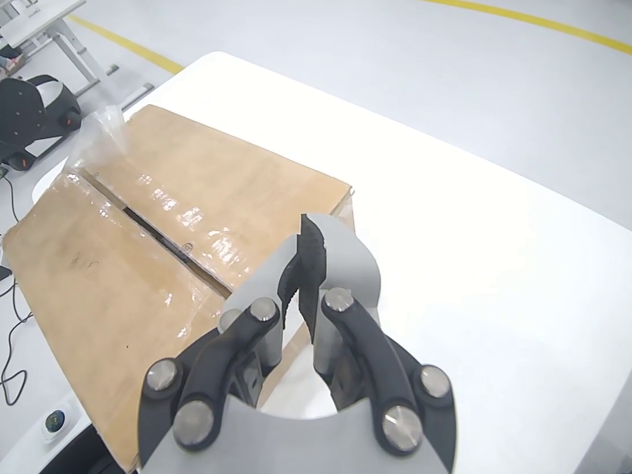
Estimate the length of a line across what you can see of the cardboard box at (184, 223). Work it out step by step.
True span ≈ 23.8 cm
Edges: (58, 363), (255, 146)
Span in pixels = √((255 - 58)² + (363 - 146)²) = 293 px
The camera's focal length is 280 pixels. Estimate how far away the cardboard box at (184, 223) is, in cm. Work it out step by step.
Distance from the camera = focal length · true span / span in pixels = 280 · 23.8 / 293 = 22.7 cm
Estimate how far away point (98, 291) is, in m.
0.22
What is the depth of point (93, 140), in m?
0.32
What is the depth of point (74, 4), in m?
1.33
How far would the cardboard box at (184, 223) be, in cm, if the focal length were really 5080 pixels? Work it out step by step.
Distance from the camera = focal length · true span / span in pixels = 5080 · 23.8 / 293 = 412.6 cm
